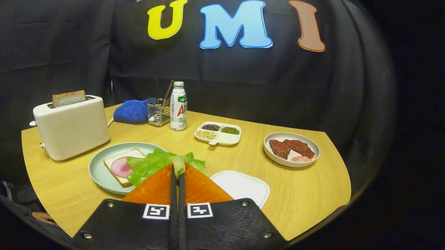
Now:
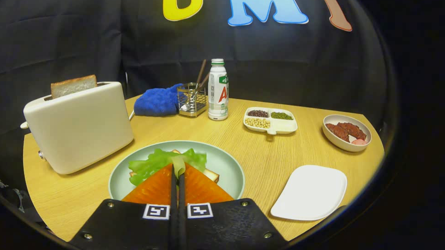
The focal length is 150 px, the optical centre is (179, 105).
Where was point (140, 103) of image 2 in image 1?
[118, 112]
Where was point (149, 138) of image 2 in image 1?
[121, 140]
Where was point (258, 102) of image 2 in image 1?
[219, 117]
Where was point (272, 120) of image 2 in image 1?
[219, 133]
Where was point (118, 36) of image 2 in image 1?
[107, 46]
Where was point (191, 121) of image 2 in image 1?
[156, 129]
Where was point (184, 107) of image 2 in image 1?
[152, 118]
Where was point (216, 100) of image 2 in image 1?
[175, 114]
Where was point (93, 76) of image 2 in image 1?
[83, 91]
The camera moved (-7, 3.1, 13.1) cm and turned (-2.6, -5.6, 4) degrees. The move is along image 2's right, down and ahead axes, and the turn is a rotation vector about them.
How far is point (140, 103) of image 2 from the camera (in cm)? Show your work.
Same point in image 1: (118, 112)
Lens distortion: small
Corrected for the turn = (118, 112) rotated by (2.6, 5.6, -4) degrees = (135, 109)
Parallax in y = 109 - 103 = 6 px, too small to triangulate
Depth by eye ≈ 53.4 cm
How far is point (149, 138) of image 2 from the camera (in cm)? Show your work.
Same point in image 1: (121, 140)
Lens distortion: too large to triangulate
Depth by eye ≈ 38.8 cm
